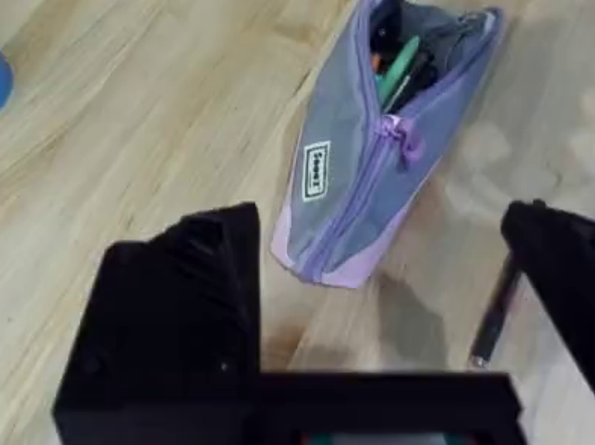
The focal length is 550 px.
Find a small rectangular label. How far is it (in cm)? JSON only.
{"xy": [316, 151], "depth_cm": 36.4}
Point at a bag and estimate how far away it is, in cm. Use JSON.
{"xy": [370, 150], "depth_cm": 32.4}
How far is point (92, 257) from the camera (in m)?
0.389
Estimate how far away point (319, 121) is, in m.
0.371
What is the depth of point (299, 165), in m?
0.376
